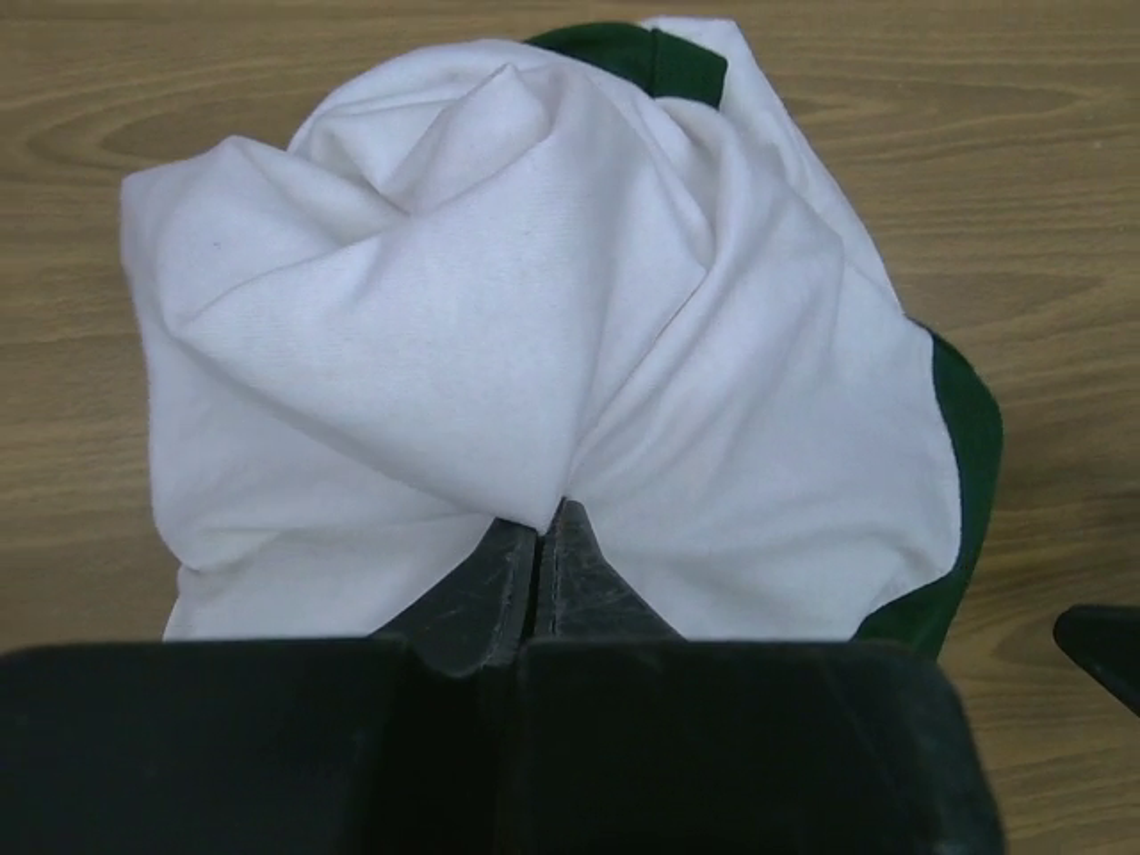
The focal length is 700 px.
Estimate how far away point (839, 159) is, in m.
0.257
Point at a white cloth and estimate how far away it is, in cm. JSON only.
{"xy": [517, 284], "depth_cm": 13.1}
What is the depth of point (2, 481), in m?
0.223
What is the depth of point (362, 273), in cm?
12.7
